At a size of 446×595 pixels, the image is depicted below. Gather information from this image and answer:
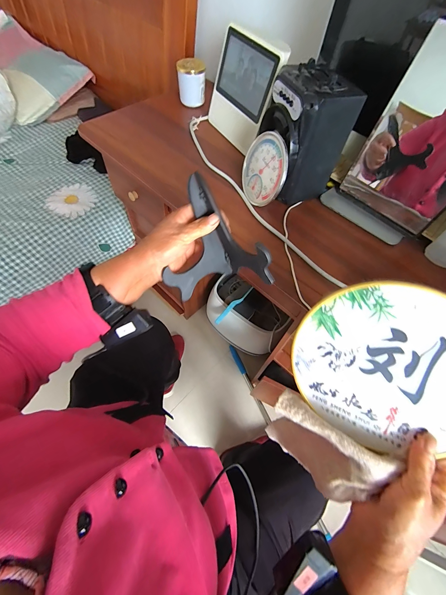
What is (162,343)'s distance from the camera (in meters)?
0.656

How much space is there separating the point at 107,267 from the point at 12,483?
0.232 meters

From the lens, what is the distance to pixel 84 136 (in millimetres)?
603

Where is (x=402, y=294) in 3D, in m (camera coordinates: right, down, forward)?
(0.180, -0.003, 0.258)

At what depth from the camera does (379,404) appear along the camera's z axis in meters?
0.288

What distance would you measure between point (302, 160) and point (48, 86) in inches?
46.41

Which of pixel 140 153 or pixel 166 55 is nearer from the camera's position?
pixel 140 153

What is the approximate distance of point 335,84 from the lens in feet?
1.275

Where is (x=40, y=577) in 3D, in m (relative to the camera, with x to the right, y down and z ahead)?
(-0.107, 0.163, 0.150)

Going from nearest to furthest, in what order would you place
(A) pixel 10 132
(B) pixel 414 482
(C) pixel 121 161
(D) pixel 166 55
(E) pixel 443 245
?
(B) pixel 414 482 < (E) pixel 443 245 < (C) pixel 121 161 < (D) pixel 166 55 < (A) pixel 10 132

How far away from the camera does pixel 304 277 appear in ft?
1.446

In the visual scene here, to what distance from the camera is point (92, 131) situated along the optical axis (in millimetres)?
621

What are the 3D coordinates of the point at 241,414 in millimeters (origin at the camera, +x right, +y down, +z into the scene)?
(69, 438, 961)

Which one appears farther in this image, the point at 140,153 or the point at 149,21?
the point at 149,21

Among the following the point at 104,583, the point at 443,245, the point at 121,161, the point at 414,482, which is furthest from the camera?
the point at 121,161

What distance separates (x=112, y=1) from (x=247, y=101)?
0.682 meters

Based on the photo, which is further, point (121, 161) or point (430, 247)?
point (121, 161)

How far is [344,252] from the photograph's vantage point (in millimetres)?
492

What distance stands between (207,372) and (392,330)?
86.7 cm

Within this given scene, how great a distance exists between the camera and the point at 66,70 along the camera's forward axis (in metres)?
1.026

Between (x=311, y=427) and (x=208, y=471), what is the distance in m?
0.204

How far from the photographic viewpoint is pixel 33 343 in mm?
320

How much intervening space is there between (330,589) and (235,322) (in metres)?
0.738
